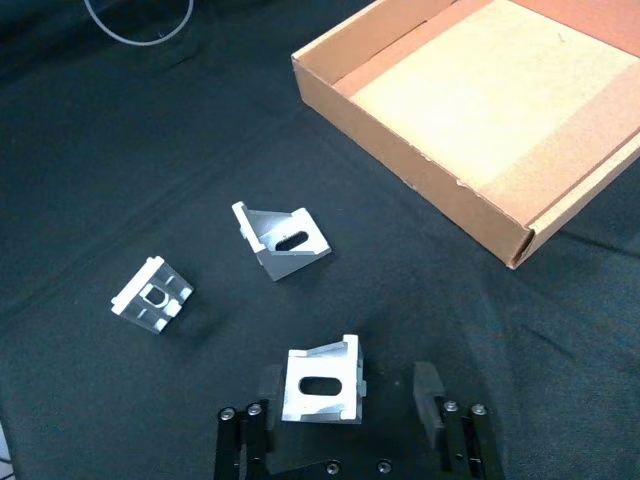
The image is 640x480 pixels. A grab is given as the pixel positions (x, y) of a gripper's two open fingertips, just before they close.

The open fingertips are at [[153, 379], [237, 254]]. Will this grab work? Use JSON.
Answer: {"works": false, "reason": "slips"}

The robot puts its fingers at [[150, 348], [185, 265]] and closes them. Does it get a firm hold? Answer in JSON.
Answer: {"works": true}

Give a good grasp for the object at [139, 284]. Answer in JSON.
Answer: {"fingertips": [[132, 332], [196, 274]]}

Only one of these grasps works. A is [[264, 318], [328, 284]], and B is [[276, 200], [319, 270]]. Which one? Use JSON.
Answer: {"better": "B", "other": "misses"}

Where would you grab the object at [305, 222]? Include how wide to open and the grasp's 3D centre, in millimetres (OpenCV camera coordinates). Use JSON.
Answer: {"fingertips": [[254, 200], [301, 294]], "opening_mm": 74, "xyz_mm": [-26, 2, 237]}

